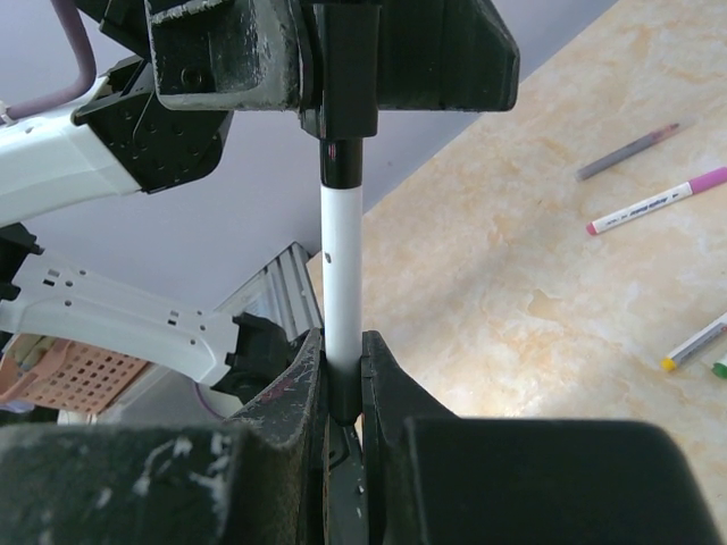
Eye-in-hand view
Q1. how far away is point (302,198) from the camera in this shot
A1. 73.5 cm.

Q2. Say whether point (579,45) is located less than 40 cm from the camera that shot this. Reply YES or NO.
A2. NO.

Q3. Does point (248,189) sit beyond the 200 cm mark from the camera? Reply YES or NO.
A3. NO.

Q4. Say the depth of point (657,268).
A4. 39.1 cm.

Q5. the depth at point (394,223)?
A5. 64.8 cm.

